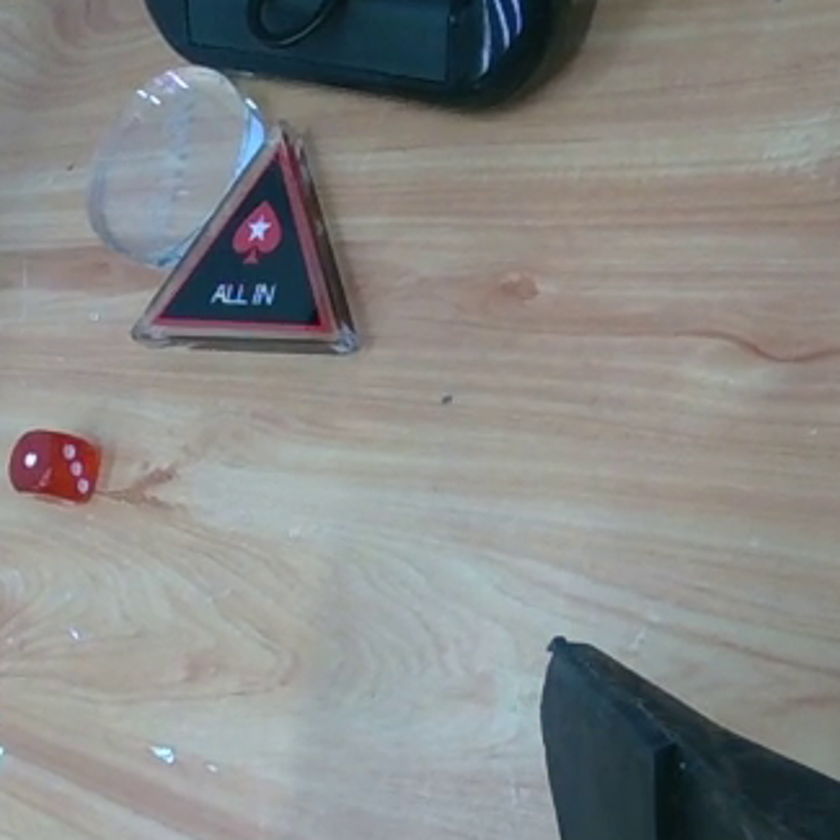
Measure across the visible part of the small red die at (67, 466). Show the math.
True size ~ 2.4 cm
Endpoints: (10, 456), (99, 473)
Apparent size = sqrt((99 - 10)**2 + (473 - 456)**2) = 91 px
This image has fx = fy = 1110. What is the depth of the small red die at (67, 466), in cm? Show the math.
Depth = focal length * true size / apparent size = 1110 * 2.4 / 91 = 29.3 cm
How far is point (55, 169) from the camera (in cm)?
34.9
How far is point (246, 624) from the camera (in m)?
0.272
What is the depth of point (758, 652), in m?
0.207
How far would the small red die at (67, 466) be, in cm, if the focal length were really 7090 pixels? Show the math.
Depth = focal length * true size / apparent size = 7090 * 2.4 / 91 = 187.0 cm
